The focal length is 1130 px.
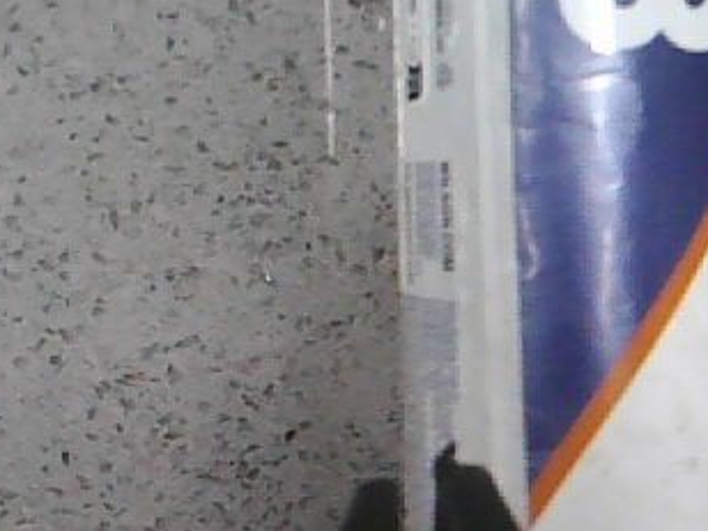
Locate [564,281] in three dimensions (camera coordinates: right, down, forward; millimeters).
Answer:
(28, 2, 150)

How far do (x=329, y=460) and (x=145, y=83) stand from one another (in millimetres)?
91

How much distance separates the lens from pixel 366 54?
247 millimetres

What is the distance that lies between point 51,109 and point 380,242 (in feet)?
0.24

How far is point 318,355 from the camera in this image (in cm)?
25.0

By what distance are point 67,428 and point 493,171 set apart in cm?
12.5

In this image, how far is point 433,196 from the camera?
161mm

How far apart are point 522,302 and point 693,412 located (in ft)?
0.09

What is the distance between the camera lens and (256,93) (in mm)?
242

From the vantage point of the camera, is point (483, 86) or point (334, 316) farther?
point (334, 316)

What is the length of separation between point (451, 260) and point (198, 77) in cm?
10.1

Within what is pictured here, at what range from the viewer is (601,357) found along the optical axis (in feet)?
0.49

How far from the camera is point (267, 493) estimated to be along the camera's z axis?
24.9 centimetres

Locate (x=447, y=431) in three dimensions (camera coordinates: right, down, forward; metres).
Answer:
(0.013, 0.024, 0.163)

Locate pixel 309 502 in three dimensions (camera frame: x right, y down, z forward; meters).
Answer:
(-0.010, 0.052, 0.252)

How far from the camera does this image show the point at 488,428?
0.515 ft

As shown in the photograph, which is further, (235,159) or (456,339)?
(235,159)

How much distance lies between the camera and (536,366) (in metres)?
0.15

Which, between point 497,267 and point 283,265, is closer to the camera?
point 497,267

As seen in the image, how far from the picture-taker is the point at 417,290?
168 mm

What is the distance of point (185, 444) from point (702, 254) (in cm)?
13.2
